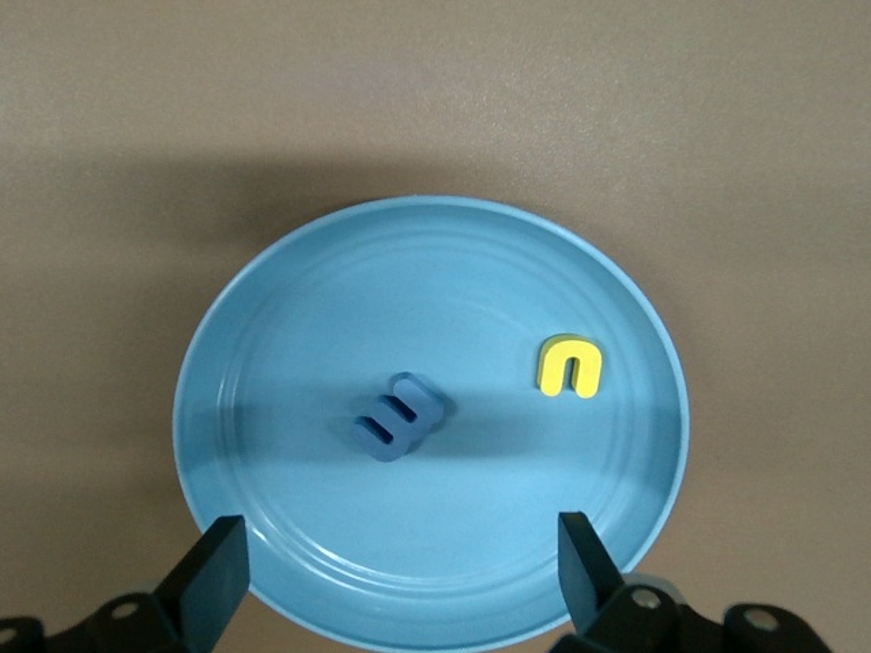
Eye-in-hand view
Question: how far is the blue plate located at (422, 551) away from the gripper tips
Report lengths in centimetres. A rough figure will do. Digits only.
Answer: 8

